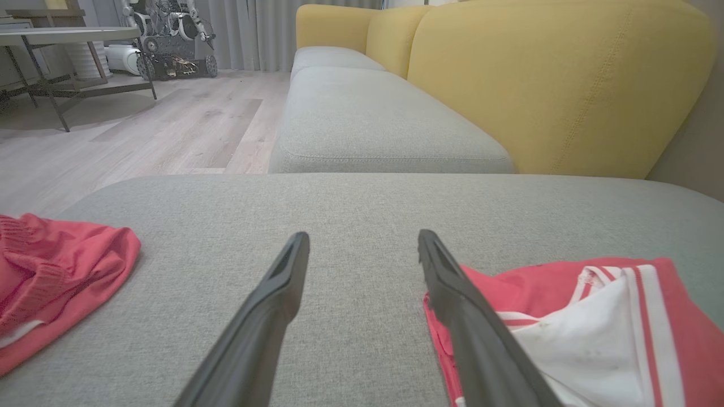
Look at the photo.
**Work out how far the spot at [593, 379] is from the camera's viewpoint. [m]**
0.144 metres

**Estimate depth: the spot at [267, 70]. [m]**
3.205 metres

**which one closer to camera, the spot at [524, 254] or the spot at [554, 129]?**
The spot at [524, 254]

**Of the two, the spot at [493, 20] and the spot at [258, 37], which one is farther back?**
The spot at [258, 37]

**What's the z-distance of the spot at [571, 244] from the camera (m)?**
0.285 metres

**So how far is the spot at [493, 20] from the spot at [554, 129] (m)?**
0.437 metres

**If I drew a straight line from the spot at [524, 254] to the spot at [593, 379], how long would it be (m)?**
0.137 metres

